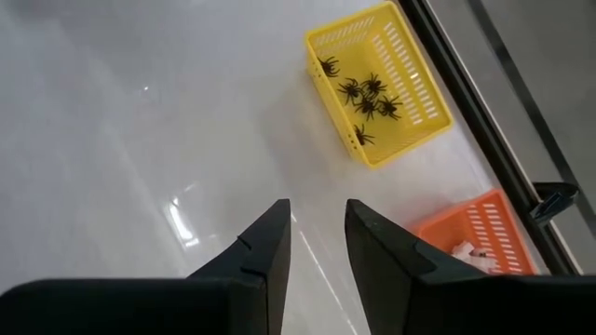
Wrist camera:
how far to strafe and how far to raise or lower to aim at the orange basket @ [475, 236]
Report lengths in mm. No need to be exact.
208 mm right, 152 mm down.
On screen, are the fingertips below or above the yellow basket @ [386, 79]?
Below.
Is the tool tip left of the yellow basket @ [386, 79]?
Yes.
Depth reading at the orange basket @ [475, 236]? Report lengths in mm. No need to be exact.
367 mm.
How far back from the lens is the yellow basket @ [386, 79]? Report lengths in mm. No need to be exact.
368 mm.
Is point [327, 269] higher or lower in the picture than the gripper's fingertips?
Lower.
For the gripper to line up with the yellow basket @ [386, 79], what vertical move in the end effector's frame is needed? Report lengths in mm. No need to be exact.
27 mm up.
